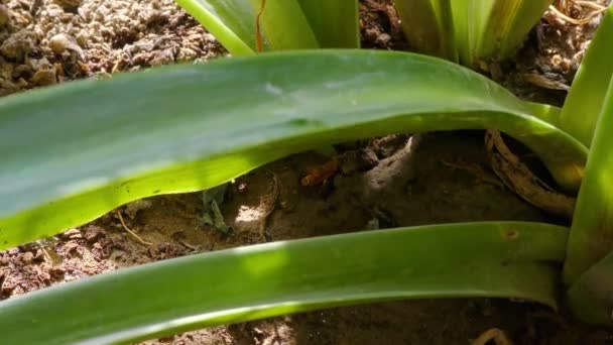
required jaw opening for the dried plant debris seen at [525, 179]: 15 mm
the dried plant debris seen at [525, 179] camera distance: 629 mm
